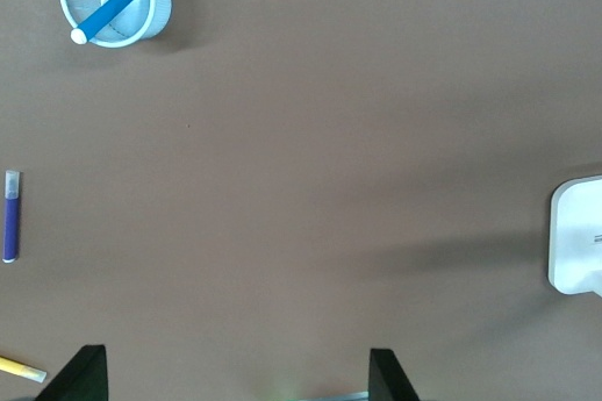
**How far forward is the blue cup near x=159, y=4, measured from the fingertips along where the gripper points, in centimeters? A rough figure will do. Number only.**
33

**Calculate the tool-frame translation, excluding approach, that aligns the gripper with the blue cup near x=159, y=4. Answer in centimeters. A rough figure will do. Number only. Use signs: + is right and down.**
[-10, -22]

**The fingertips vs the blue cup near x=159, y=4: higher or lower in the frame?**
lower

